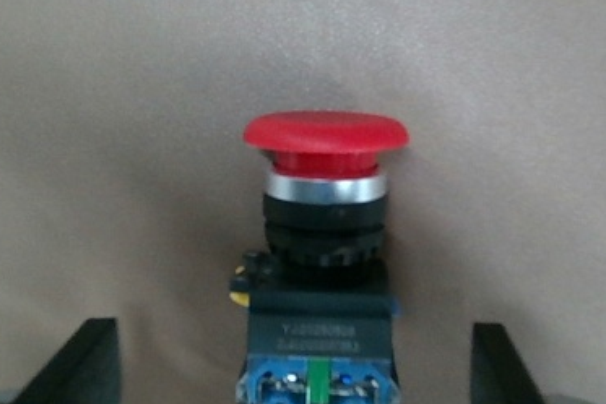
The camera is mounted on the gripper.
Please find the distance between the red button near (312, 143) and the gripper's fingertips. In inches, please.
2.4 in
